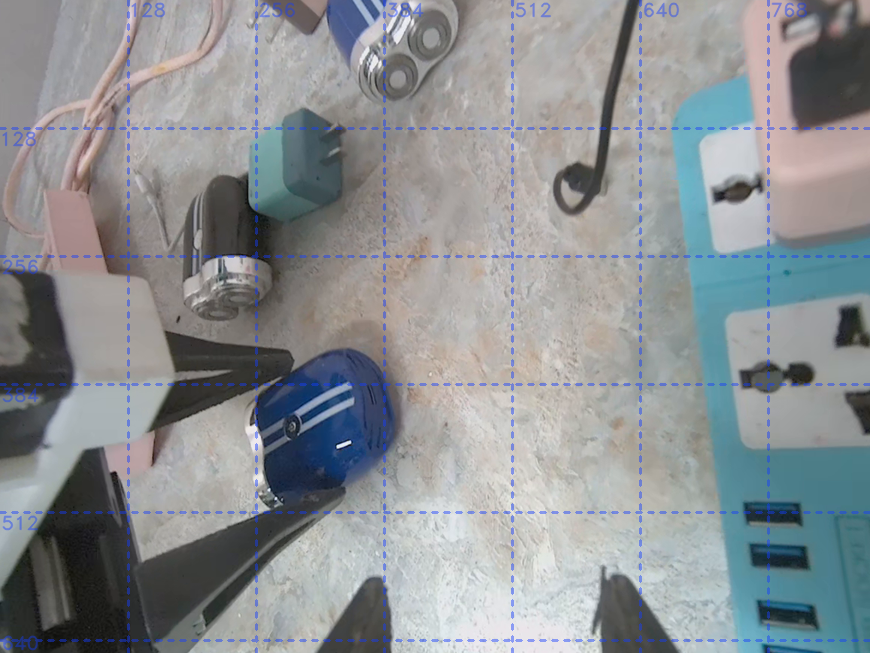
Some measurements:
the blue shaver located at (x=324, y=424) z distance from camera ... 21 cm
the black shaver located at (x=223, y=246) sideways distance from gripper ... 15 cm to the left
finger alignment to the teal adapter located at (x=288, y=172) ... 11 cm to the left / 3 cm up
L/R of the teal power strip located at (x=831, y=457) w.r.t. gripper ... right
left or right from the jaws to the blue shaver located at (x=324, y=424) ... left
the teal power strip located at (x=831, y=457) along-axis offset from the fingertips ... 3 cm
